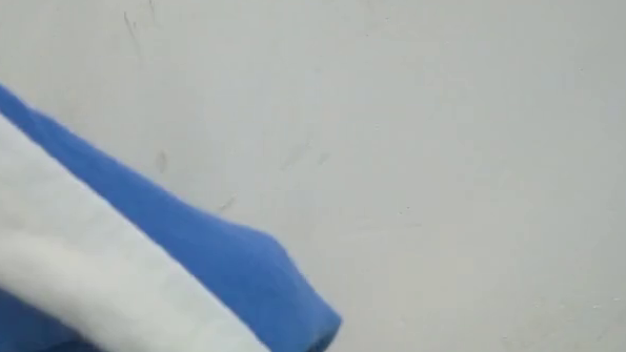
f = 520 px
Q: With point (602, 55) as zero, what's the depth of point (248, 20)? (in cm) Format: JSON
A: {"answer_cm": 5.1}
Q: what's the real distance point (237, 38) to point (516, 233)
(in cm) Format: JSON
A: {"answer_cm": 22.7}
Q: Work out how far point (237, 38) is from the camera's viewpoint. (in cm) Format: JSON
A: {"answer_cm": 37.0}
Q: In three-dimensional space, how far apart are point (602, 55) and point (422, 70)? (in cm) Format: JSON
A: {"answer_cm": 9.8}
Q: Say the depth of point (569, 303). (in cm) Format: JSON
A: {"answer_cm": 34.8}
